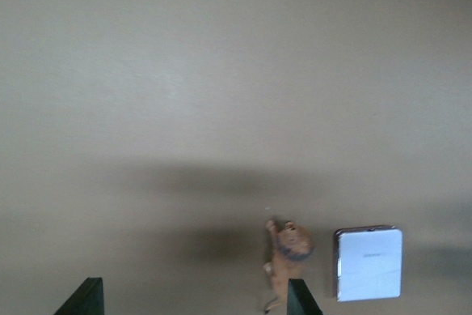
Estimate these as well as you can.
How far forward, along the gripper's axis, is the phone at column 367, row 252 from the tips of the jaws (inches)? 7.6
Give me the side offset to the phone at column 367, row 252, measured from the fingertips. In inches, please. Count right as positive. 7.3
